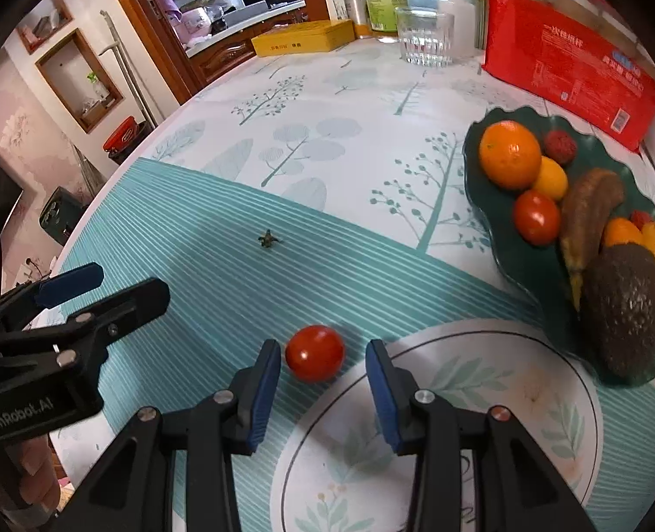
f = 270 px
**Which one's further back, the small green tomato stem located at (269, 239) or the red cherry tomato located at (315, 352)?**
the small green tomato stem

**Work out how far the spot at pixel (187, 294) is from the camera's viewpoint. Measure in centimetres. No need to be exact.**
approx. 16 centimetres

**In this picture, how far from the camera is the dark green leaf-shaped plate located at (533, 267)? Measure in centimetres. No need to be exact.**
approx. 12 centimetres

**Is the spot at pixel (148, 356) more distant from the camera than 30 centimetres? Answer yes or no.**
no

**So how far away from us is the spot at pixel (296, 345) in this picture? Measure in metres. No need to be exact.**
approx. 0.11 metres

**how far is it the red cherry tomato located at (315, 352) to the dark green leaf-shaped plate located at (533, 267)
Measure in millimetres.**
approx. 128 millimetres

